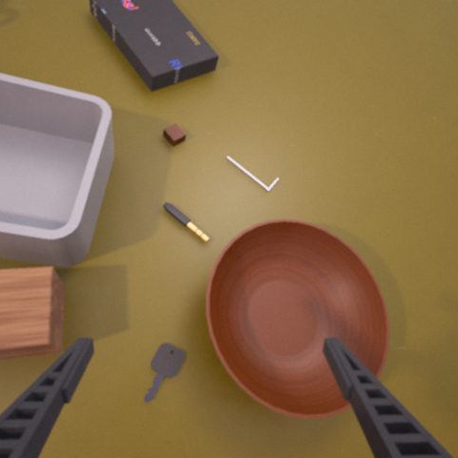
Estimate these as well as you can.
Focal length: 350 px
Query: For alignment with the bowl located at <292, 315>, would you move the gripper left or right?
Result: right
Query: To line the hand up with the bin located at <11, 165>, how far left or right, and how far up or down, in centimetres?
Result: left by 21.0 centimetres, then up by 4.8 centimetres
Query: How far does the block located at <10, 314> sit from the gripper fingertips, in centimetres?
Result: about 18.4 centimetres
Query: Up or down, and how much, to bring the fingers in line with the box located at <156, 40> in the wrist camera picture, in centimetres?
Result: up by 19.1 centimetres
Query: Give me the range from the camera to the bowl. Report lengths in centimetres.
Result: about 37.9 centimetres
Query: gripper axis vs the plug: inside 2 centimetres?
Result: no
